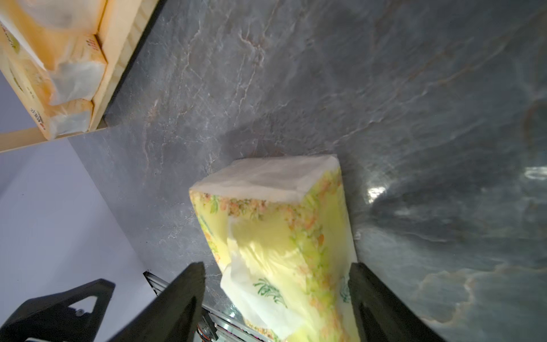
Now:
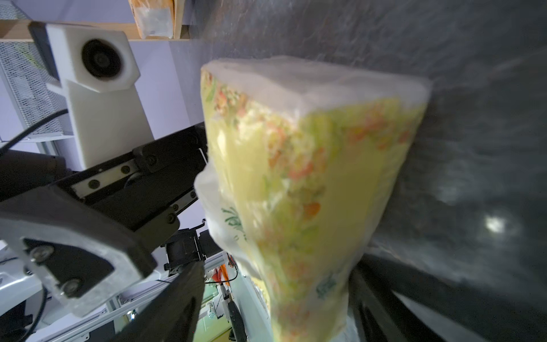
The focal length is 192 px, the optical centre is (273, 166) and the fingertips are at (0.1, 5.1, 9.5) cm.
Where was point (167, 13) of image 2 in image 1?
[86, 114]
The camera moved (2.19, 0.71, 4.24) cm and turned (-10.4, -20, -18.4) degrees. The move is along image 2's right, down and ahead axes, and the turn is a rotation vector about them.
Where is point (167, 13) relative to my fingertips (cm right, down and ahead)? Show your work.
In image 1: (86, 114)
Lens distortion: small, but non-square pixels can throw off triangulation
Depth ≈ 21.2 cm
Right of the camera ≈ -11.8 cm
Down from the camera ≈ -15.8 cm
From the fingertips = (right, down, depth) - fingertips = (-11.8, -15.8, 21.2) - (0.1, 5.1, 9.5) = (-11.9, -20.9, 11.7) cm
Between the fingers? no
